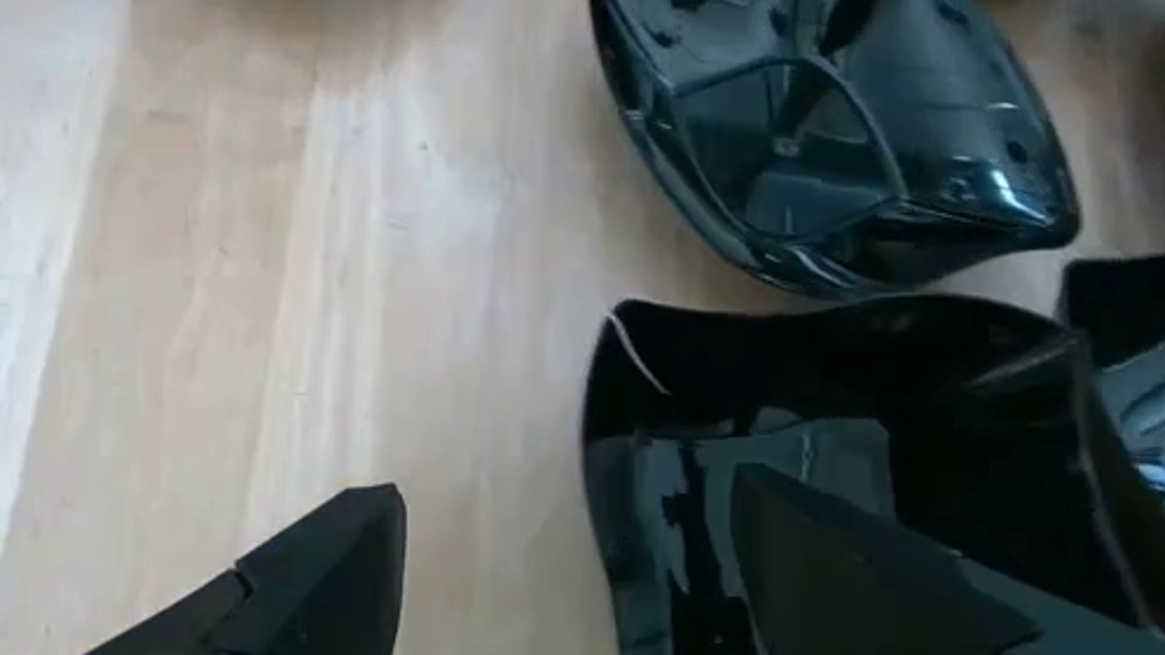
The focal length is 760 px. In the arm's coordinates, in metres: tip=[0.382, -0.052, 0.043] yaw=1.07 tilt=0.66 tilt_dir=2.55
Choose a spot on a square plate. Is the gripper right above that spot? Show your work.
Square plate: at (840, 452)
Going straight down, the gripper lands at: (526, 525)
Gap right in the image ~ 0.064 m
Gap up in the image ~ 0.014 m
Image right, in the arm's axes = (cos(yaw), sin(yaw)) = (cos(1.07), sin(1.07)) = (0.480, 0.877)
Image up, in the arm's axes = (-sin(yaw), cos(yaw)) = (-0.877, 0.480)
Move = gap right * image right + gap up * image up = 0.064 * (0.480, 0.877) + 0.014 * (-0.877, 0.480) = (0.018, 0.063) m
Goal = tip + move = (0.382, -0.052) + (0.018, 0.063) = (0.400, 0.011) m
Distance to move = sqrt(0.018**2 + 0.063**2) = 0.066 m
Lined up (within 0.02 m)? 0.066 >= 0.02, so no
